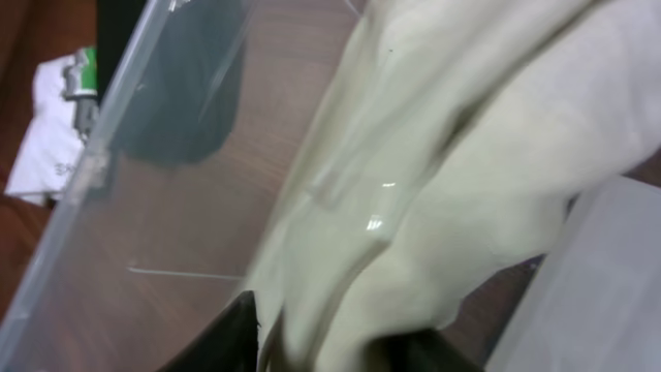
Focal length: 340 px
Query: Of the point at (240, 245) and the point at (196, 115), which has the smaller depth?
Result: The point at (240, 245)
Query: Say which is nearer to the lens: the point at (303, 158) or the point at (195, 72).
Result: The point at (303, 158)
Query: Checking: how far is the point at (251, 113) from my camera right now? Give it in centimetres.
Result: 28.8 cm
